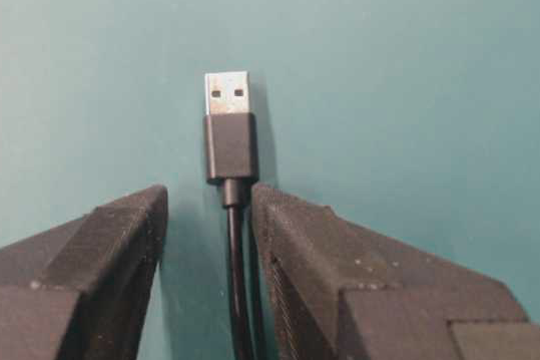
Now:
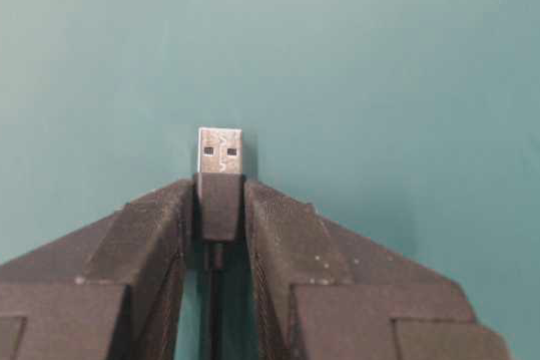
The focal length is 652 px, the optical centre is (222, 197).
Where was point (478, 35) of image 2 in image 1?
[437, 40]
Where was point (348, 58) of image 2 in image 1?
[314, 83]
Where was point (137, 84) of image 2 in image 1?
[117, 142]
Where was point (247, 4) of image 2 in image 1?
[210, 52]
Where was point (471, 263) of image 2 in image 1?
[478, 258]
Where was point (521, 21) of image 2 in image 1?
[477, 20]
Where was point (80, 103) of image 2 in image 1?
[66, 169]
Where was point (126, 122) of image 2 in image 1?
[112, 179]
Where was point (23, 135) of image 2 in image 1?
[17, 207]
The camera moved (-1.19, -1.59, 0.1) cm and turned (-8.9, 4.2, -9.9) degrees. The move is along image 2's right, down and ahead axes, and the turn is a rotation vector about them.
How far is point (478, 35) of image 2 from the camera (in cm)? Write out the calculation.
Same point in image 1: (437, 40)
Lens distortion: small
Without the rotation = (437, 40) rotated by (8.9, -4.2, 9.9) degrees = (427, -30)
Disparity in y = -30 - 35 = -65 px
Pixels from centre = -30 - 197 = -227 px
Depth = (focal length * move down - pixels from centre * move ahead) / disparity = (652 * (-1.59) - (-227) * 0.1) / (-65) = (-1036.68 - (-22.7)) / (-65) = -1013.98 / (-65) = 15.6 cm
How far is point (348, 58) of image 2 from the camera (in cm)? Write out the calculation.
Same point in image 1: (314, 83)
Lens distortion: small
Without the rotation = (314, 83) rotated by (8.9, -4.2, 9.9) degrees = (296, -9)
Disparity in y = -9 - 58 = -67 px
Pixels from centre = -9 - 197 = -206 px
Depth = (focal length * move down - pixels from centre * move ahead) / disparity = (652 * (-1.59) - (-206) * 0.1) / (-67) = (-1036.68 - (-20.6)) / (-67) = -1016.08 / (-67) = 15.2 cm
